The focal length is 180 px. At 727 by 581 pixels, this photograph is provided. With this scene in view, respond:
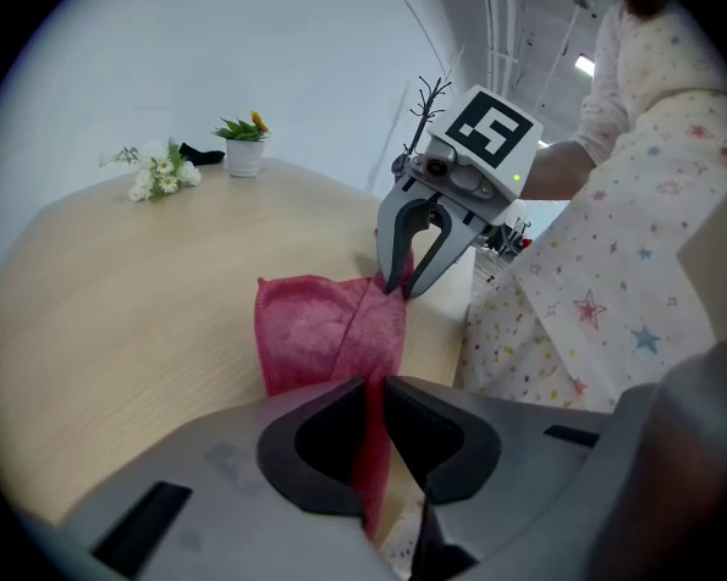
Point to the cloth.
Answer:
(304, 328)

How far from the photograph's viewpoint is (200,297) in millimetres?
127

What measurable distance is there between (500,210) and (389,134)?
5.702ft

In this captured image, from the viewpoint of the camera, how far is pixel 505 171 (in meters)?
0.10

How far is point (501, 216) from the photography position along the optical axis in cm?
12.9

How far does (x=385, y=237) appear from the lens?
0.552ft

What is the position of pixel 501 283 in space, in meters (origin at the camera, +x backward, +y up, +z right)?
(-0.178, 0.007, 0.155)

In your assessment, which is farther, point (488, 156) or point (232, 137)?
point (232, 137)

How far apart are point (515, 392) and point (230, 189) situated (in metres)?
0.55

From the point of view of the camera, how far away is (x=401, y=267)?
17.4 cm

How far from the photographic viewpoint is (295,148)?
0.81 m

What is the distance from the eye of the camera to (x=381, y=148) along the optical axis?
135.4 centimetres

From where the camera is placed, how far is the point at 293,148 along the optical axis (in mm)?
799

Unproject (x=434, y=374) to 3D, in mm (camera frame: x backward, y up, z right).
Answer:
(-138, -69, 58)

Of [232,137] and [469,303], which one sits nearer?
[469,303]

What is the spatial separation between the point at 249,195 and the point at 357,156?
1.23m

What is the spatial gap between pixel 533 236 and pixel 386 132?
15.097ft

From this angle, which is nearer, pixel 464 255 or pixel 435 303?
pixel 435 303
